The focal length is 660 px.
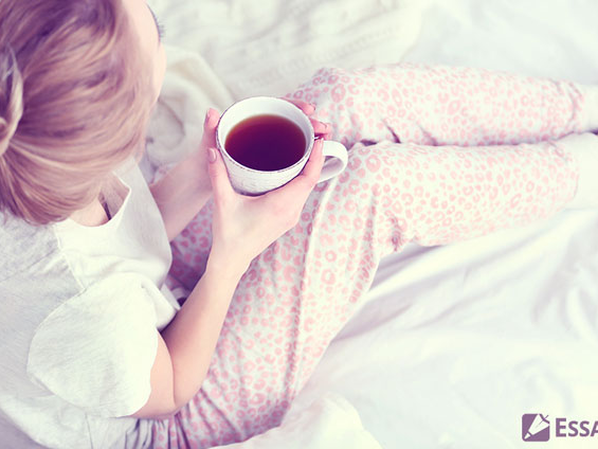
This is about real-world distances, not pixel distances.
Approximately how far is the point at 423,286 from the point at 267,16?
1.82ft

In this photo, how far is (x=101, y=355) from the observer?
0.60 meters

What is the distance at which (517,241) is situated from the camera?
1031 millimetres

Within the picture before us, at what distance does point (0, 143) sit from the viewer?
46 centimetres

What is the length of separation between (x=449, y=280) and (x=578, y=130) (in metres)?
0.31

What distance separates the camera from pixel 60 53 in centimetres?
48

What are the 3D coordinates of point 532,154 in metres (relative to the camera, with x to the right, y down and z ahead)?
(0.32, -0.10, 0.94)

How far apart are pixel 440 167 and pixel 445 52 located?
1.31 ft

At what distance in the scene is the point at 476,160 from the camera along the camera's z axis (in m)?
0.90

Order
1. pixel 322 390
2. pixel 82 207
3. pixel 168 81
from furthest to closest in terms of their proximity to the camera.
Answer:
pixel 168 81, pixel 322 390, pixel 82 207

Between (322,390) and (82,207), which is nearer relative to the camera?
(82,207)

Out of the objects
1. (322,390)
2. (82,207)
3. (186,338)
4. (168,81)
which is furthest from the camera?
(168,81)

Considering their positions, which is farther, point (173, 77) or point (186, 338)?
point (173, 77)

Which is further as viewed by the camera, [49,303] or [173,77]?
[173,77]

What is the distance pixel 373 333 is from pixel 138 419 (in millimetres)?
344

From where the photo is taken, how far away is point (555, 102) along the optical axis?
1032 millimetres

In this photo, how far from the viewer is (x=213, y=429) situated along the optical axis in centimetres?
83

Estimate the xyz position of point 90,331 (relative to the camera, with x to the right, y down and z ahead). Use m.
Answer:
(-0.19, 0.10, 0.59)

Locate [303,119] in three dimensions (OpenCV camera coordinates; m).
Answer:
(0.00, -0.11, 0.70)

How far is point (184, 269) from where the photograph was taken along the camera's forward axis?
3.12 feet

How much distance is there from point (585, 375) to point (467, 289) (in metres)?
0.19

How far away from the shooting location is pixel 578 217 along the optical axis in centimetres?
105

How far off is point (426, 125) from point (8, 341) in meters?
0.62
